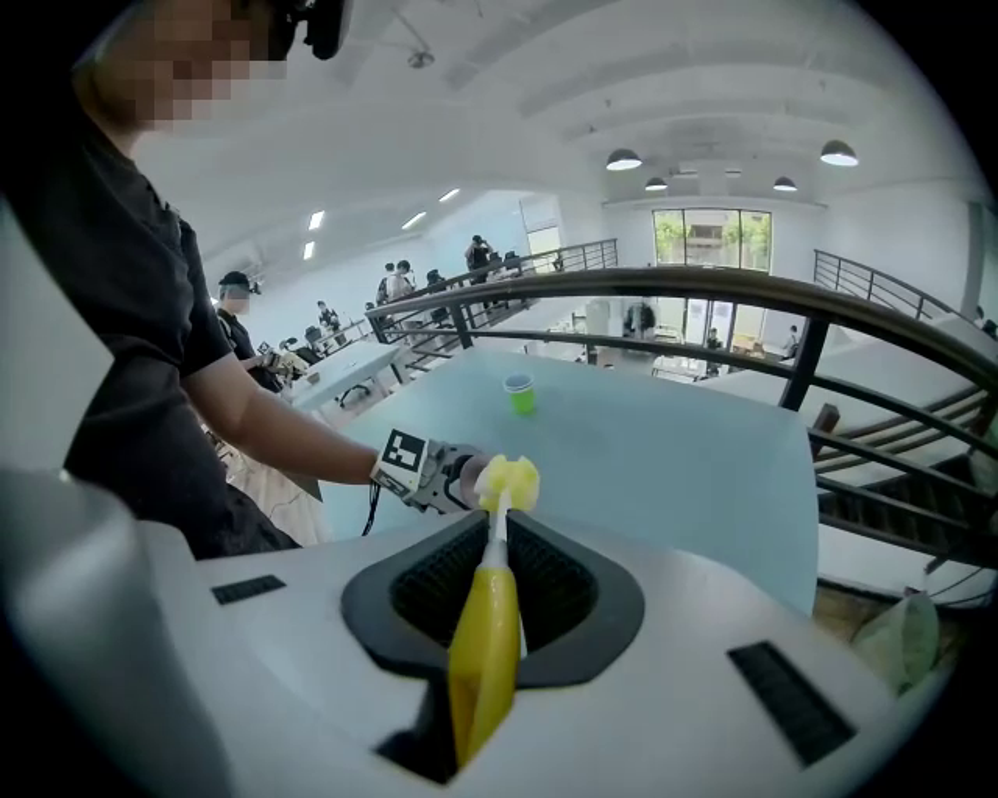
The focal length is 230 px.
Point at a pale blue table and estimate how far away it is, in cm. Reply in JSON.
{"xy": [669, 454], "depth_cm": 37.8}
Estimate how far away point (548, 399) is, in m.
0.602
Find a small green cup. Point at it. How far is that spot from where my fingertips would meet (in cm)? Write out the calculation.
Where the fingertips would meet: at (482, 506), depth ≈ 10.7 cm
Small green cup: at (520, 396), depth ≈ 54.0 cm
Forward = object depth - fingertip depth = 54.0 - 10.7 = 43.3 cm
Right of the fingertips ≈ 6.1 cm
Down from the fingertips ≈ -5.1 cm
Distance = √(forward² + right² + down²) = √(43.3² + 6.1² + (-5.1)²) = 44.0 cm
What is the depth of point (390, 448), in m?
0.294
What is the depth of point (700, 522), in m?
0.263
